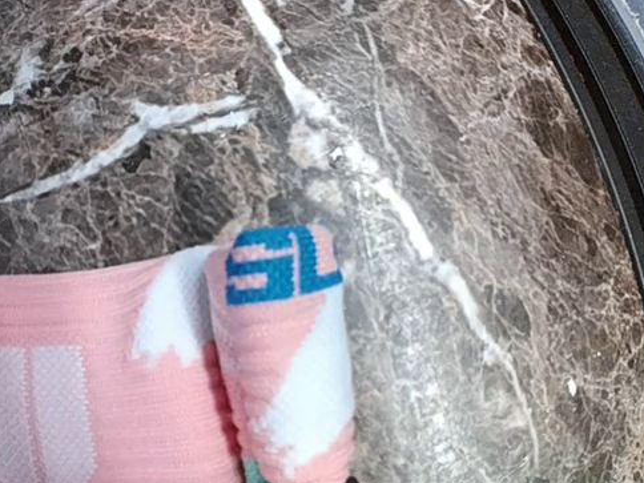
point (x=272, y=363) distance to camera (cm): 7.4
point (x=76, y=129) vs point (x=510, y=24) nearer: point (x=76, y=129)
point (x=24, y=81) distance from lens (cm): 10.5
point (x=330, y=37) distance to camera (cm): 12.5
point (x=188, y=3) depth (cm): 11.9
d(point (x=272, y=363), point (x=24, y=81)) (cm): 10.5
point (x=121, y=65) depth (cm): 11.2
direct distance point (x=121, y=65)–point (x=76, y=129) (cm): 2.2
